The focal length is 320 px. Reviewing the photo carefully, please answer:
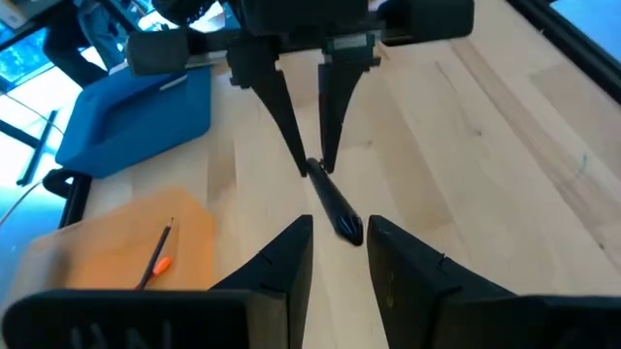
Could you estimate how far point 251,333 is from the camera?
1.55 inches

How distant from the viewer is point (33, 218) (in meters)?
2.048

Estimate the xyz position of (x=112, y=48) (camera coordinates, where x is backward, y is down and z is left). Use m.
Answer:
(-2.183, -0.907, 1.412)

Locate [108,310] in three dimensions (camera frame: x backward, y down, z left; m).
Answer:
(-0.035, 0.015, 0.023)

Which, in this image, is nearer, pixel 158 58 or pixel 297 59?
pixel 158 58

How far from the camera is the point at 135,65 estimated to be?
0.160 m

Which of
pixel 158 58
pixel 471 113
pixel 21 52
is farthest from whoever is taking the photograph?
pixel 21 52

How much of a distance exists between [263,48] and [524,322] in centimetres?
16.9

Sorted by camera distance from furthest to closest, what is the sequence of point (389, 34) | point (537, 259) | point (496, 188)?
point (496, 188), point (537, 259), point (389, 34)

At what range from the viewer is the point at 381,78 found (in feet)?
1.412

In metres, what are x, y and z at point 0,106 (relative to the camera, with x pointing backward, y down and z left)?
(-2.713, -0.626, 2.722)

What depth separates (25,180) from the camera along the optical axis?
92.16 inches

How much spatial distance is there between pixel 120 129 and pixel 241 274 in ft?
2.106

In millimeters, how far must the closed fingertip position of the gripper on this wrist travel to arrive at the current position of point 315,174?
86

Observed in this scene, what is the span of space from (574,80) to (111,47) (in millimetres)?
2630

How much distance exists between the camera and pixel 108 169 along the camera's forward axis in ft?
1.726

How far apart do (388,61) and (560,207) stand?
276mm

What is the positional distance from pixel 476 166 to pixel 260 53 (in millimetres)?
257

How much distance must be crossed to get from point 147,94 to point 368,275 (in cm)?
55.2

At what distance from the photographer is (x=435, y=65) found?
40.9 centimetres

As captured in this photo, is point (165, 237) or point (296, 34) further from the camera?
point (165, 237)

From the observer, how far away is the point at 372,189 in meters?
0.353

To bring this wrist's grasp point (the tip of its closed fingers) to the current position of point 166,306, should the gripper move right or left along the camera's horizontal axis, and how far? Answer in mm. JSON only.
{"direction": "left", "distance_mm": 27}

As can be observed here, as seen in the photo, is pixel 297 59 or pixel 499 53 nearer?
pixel 499 53

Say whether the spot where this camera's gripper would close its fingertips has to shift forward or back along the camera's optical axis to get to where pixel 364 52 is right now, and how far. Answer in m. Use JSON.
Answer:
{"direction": "forward", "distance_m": 0.068}

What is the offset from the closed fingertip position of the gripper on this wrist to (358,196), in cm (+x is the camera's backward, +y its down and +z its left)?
(-24.5, 0.2, -4.1)

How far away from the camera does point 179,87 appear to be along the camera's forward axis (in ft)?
1.929
